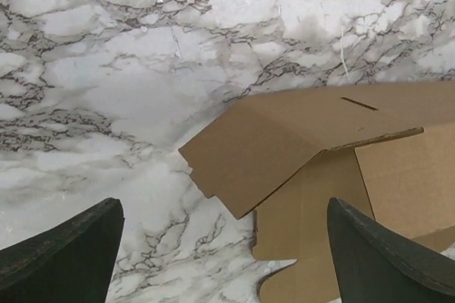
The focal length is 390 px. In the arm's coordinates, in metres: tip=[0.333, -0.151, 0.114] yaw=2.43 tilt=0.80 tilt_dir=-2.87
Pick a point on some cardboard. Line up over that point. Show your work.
Cardboard: at (419, 150)
Spot straight below the gripper: (144, 155)
Error right in the picture ≈ 0.104 m
Error up in the picture ≈ 0.013 m
Picture right, in the arm's axes = (cos(yaw), sin(yaw)) = (cos(2.43), sin(2.43)) = (-0.757, 0.653)
Picture up, in the arm's axes = (-sin(yaw), cos(yaw)) = (-0.653, -0.757)
Move = error right × picture right + error up × picture up = 0.104 × (-0.757, 0.653) + 0.013 × (-0.653, -0.757) = (-0.087, 0.058) m
Target = tip + move = (0.333, -0.151) + (-0.087, 0.058) = (0.246, -0.093) m
Distance to move = √((-0.087)² + 0.058²) = 0.105 m
Lined up before moving (within 0.02 m)? 0.105 ≥ 0.02, so no
